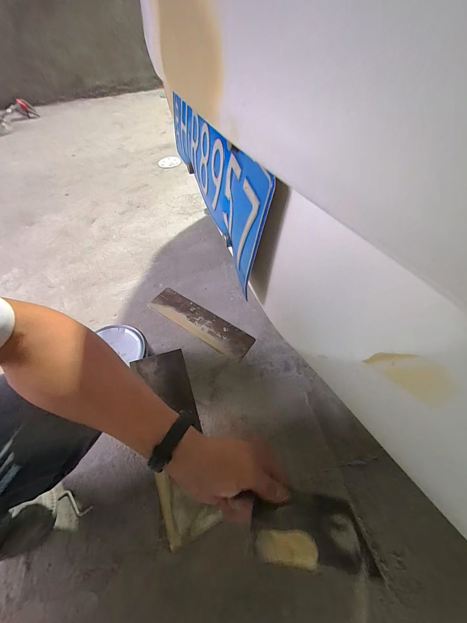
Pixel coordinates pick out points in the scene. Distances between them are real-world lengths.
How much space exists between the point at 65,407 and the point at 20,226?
1049 millimetres

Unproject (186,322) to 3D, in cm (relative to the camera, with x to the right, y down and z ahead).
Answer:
(-13.4, 3.3, 71.0)

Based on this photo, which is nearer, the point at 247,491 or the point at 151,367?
the point at 247,491

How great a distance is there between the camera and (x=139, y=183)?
1144 mm

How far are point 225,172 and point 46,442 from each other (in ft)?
1.218

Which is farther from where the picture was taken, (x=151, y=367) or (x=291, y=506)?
(x=151, y=367)

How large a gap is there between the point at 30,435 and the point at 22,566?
1.234 feet

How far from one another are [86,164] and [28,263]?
0.662 metres

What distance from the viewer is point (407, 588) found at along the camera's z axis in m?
0.394

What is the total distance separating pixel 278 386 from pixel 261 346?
116 millimetres

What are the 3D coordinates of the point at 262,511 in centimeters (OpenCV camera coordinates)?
(3.0, 20.8, 25.5)

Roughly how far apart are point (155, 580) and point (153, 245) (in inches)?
34.17

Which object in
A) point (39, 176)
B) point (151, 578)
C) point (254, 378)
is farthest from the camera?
point (39, 176)

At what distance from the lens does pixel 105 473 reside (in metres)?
0.507

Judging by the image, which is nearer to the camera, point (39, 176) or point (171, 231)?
point (171, 231)

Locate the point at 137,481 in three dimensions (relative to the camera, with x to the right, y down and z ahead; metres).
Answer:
(-0.196, 0.345, 0.500)

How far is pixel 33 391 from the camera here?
0.813 feet

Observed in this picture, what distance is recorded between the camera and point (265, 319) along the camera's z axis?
2.346 ft

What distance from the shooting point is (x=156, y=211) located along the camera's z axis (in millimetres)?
1045

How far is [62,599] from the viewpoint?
1.322ft

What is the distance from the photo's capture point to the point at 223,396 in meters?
0.590

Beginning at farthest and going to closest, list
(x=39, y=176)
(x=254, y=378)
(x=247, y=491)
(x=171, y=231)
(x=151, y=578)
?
1. (x=39, y=176)
2. (x=171, y=231)
3. (x=254, y=378)
4. (x=151, y=578)
5. (x=247, y=491)

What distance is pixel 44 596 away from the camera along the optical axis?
16.01 inches
